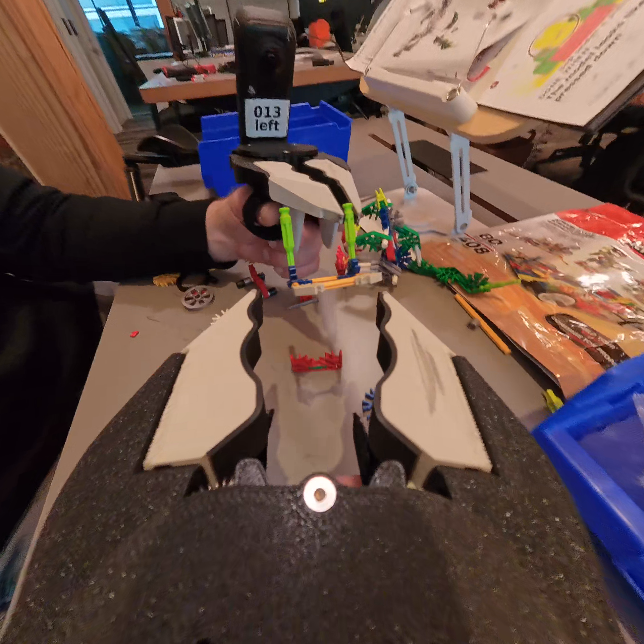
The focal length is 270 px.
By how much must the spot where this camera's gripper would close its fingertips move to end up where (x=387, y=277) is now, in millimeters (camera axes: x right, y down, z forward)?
(80, -40, 180)

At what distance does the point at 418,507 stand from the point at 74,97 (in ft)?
3.322

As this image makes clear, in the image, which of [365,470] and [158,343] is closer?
[365,470]

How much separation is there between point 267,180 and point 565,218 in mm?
467

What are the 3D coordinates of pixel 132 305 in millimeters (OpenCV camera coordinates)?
(-241, -22, 344)

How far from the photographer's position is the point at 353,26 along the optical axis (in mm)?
4039

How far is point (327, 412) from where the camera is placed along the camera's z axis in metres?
0.235

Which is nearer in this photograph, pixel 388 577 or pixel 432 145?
pixel 388 577

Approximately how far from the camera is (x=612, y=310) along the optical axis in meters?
0.279

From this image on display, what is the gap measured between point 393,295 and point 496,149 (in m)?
2.386

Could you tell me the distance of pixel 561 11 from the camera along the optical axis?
20.6 cm

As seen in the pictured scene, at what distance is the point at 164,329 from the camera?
313mm

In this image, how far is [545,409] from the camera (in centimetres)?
22.5

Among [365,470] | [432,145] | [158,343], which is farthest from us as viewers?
[432,145]

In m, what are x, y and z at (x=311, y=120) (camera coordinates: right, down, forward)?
(-0.026, -0.482, 0.647)

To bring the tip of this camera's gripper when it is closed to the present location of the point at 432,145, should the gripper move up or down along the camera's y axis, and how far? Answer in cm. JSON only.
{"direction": "up", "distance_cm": 43.3}

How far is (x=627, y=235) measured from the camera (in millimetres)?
368

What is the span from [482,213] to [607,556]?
0.437 m

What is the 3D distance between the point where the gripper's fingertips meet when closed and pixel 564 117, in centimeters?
20.4

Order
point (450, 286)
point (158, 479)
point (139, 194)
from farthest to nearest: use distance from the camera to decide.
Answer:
point (139, 194), point (450, 286), point (158, 479)

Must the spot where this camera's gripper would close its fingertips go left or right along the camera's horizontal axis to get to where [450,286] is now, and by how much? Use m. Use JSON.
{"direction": "right", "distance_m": 0.154}

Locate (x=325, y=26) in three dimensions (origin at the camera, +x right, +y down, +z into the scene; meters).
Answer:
(0.050, -3.849, 3.517)

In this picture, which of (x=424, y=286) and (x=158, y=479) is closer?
(x=158, y=479)

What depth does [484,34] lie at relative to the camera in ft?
0.799

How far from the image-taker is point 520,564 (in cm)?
4.3

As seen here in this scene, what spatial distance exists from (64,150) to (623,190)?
1.823m
